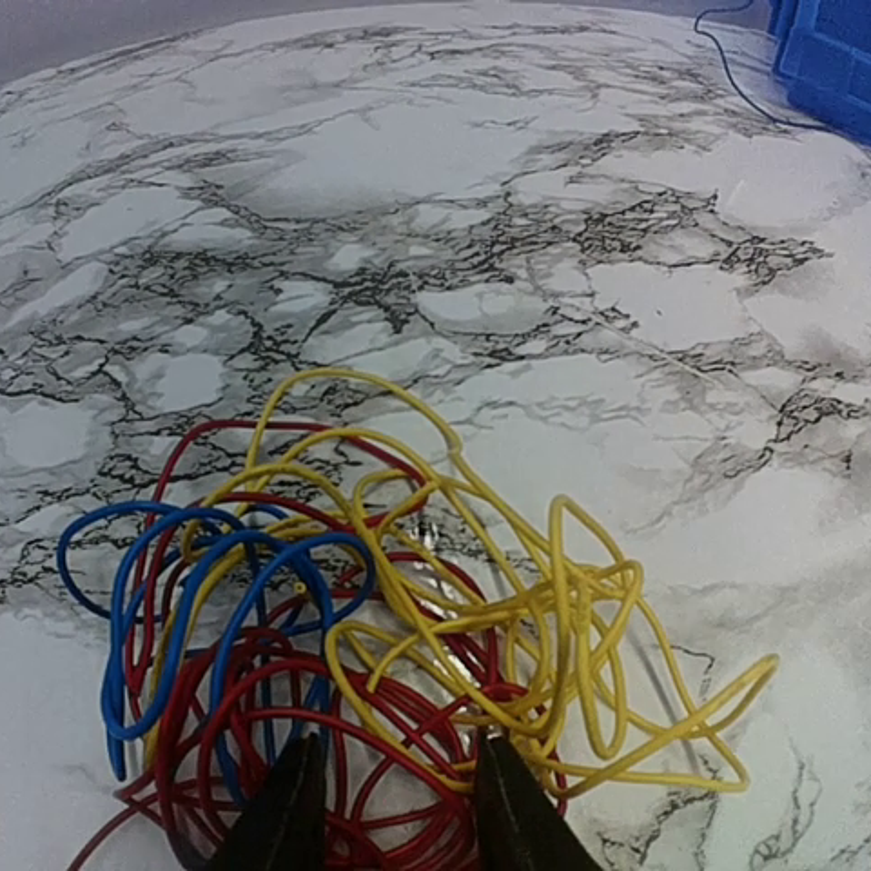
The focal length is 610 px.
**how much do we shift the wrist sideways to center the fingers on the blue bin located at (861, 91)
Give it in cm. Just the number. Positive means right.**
+27.9

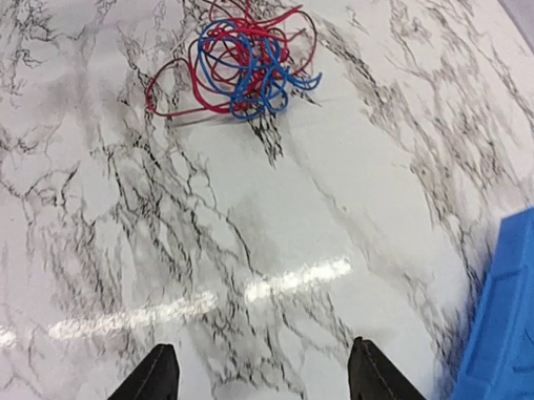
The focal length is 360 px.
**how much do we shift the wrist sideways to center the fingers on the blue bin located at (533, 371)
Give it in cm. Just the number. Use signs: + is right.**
+21.0

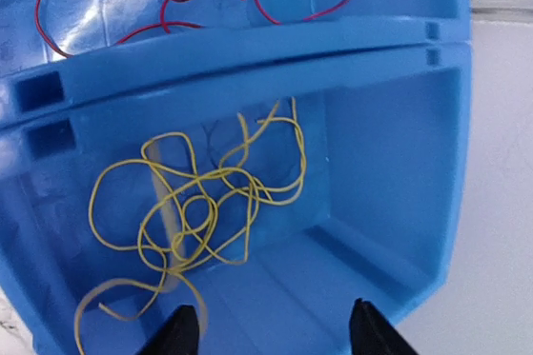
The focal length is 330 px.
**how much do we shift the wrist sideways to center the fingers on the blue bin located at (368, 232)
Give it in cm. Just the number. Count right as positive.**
+6.8

